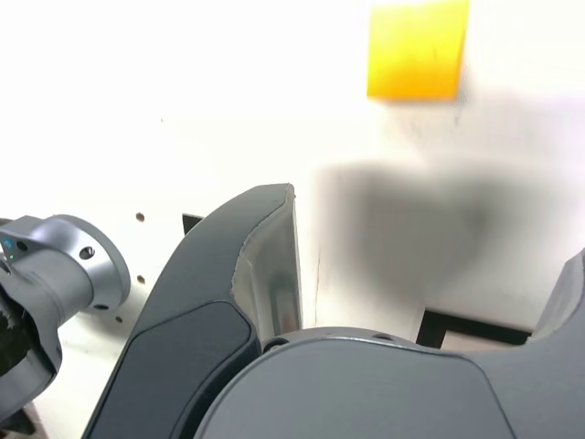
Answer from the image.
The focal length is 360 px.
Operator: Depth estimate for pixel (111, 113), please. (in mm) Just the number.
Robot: 260
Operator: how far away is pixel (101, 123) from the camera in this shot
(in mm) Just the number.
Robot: 266
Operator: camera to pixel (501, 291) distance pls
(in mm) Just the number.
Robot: 233
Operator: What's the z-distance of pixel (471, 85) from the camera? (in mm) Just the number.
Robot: 188
